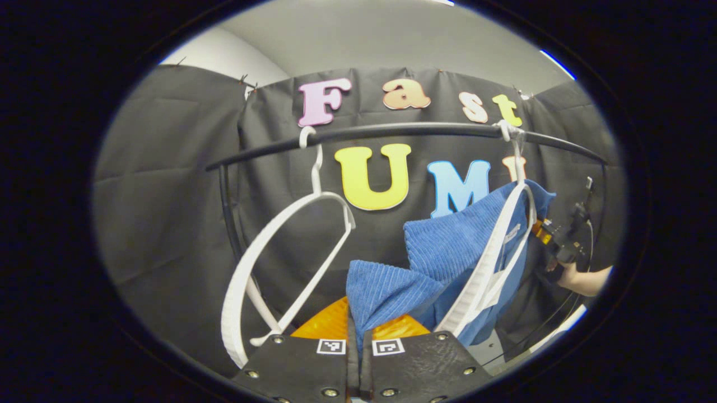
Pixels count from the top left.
Operator: How far is pixel (361,99) from where the picture was taken (m)?
Robot: 0.775 meters
Operator: Estimate how far from the lens pixel (348,83) is. Use m.
Robot: 0.765 meters
Operator: How much distance separates the camera from pixel (434,204) (m)?
Robot: 0.777 meters
Operator: Please tell me the depth of pixel (243,205) as seen from the camera. Use m.
Robot: 0.786 meters
Operator: What is the distance between the camera and pixel (403,251) (m)?
Robot: 0.760 meters
